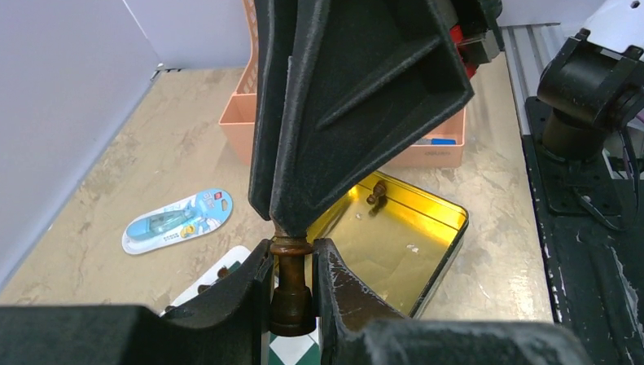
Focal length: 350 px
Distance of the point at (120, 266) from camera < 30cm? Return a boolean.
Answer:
False
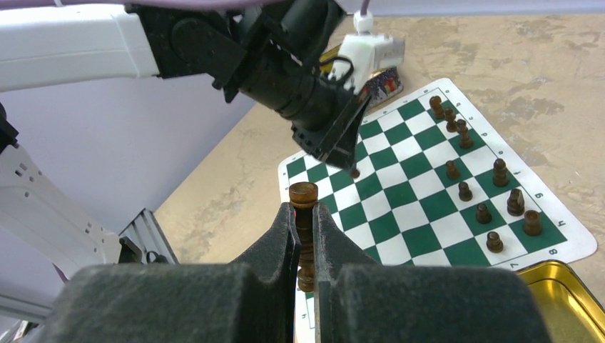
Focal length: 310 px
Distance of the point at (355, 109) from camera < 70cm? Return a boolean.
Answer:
True
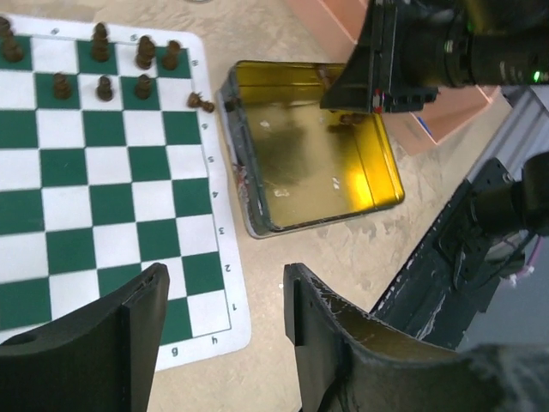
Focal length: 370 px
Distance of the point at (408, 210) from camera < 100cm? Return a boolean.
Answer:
True
